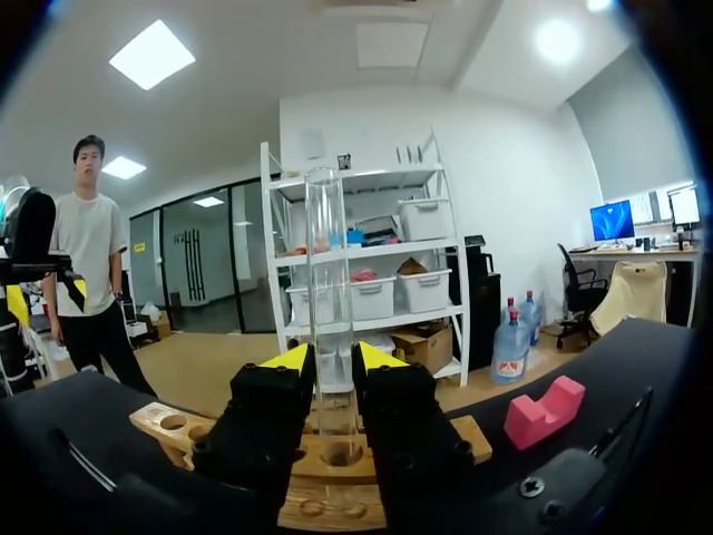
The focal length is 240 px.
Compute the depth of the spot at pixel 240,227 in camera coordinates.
About 3.22 metres from the camera.
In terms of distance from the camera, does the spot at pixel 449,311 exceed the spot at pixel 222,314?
Nope.
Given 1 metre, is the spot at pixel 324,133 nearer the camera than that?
Nope.
